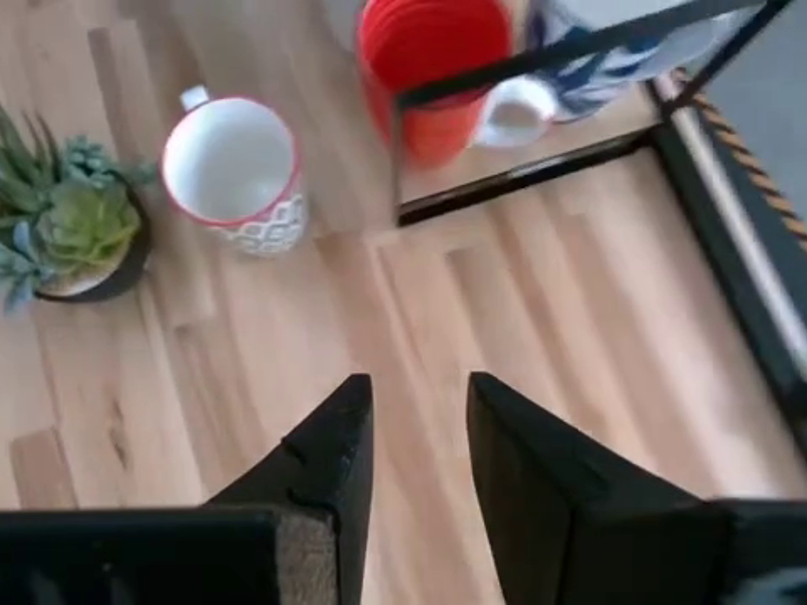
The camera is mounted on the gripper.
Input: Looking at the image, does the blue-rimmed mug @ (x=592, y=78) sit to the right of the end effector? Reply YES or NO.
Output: YES.
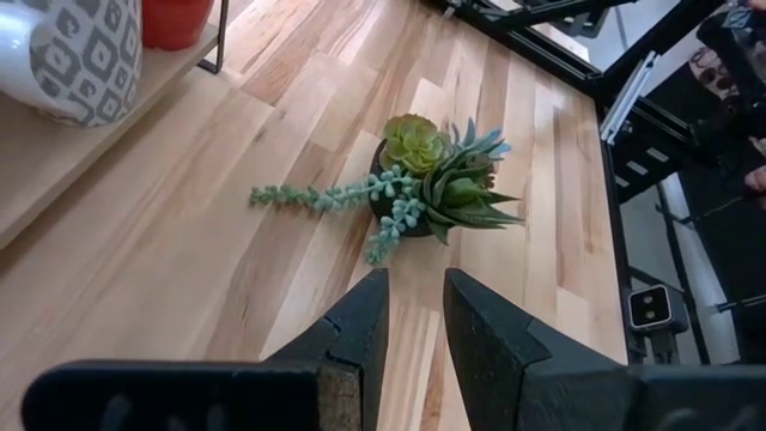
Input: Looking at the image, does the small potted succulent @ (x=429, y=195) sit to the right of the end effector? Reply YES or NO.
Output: YES.
